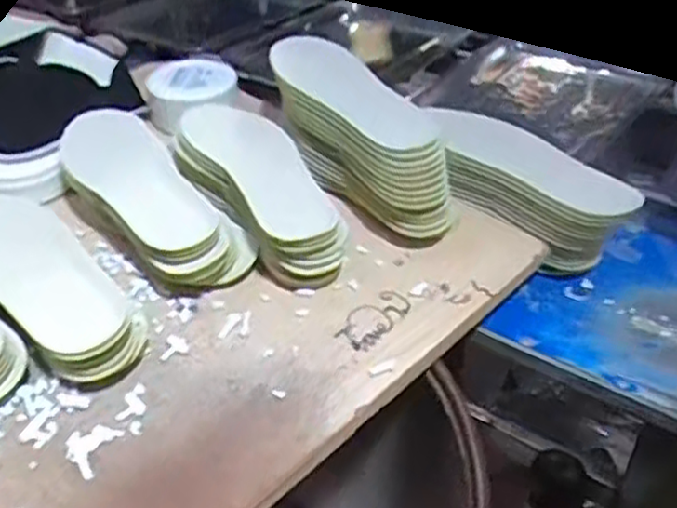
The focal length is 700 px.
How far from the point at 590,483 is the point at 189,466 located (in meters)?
0.739

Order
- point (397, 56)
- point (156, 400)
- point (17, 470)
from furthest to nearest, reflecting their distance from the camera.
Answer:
1. point (397, 56)
2. point (156, 400)
3. point (17, 470)

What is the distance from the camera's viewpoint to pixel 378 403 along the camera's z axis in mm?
529

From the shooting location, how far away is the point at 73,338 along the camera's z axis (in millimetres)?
538

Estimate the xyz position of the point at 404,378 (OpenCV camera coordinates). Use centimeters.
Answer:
(5.1, 9.5, 53.8)

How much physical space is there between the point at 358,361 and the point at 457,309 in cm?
10.3

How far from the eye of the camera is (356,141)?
649mm

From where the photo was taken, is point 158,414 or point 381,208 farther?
point 381,208

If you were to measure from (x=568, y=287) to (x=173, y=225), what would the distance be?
0.391 meters

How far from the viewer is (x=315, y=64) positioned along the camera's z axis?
758 millimetres

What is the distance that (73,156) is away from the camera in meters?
0.679

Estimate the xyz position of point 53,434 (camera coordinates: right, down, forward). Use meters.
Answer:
(-0.199, 0.126, 0.490)

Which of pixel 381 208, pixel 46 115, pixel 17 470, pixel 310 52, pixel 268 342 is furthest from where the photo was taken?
pixel 46 115

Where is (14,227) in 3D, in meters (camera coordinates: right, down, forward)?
(-0.269, -0.022, 0.583)

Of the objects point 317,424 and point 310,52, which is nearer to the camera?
point 317,424

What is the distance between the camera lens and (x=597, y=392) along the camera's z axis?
609 mm

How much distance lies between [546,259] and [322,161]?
247 millimetres

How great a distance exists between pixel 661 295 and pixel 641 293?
0.068 ft

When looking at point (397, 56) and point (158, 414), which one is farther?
point (397, 56)

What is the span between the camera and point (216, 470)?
47.8 cm

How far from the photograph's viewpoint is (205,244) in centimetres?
58.0

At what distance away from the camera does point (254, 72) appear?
3.554 feet

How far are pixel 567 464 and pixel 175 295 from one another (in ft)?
2.026
